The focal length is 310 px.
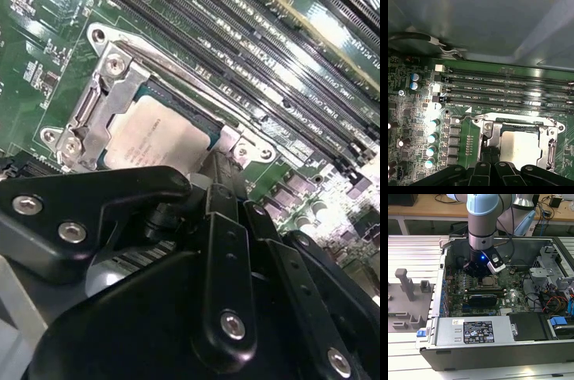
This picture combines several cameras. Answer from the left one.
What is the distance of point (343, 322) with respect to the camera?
0.094m

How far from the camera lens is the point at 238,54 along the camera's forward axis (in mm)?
135

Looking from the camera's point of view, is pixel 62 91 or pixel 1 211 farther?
pixel 62 91

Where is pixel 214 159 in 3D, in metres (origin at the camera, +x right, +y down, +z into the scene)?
(0.012, -0.014, 0.147)

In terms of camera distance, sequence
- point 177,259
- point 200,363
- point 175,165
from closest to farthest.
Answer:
point 200,363 → point 177,259 → point 175,165

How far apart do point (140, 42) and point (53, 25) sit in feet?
0.126

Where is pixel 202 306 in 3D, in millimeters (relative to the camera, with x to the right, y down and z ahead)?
(3, 24, 65)

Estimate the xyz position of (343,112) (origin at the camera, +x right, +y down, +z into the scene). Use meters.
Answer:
(0.072, -0.036, 0.143)

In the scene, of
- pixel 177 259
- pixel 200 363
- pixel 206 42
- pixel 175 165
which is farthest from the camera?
pixel 175 165

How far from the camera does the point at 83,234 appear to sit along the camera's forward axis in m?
0.072

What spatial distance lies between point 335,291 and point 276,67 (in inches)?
3.76

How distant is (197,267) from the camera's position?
0.081m

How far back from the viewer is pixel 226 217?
107mm

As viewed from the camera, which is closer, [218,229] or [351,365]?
[351,365]

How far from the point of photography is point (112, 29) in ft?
0.442

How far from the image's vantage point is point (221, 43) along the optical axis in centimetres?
13.3

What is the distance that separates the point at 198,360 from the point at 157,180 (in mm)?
60

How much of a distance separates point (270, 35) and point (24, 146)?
0.438 ft

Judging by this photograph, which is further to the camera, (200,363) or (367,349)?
(367,349)

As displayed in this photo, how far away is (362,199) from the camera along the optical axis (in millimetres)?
171

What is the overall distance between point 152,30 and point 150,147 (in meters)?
0.052

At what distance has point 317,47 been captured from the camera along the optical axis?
13.2 centimetres

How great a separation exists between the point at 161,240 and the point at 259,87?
8.4cm
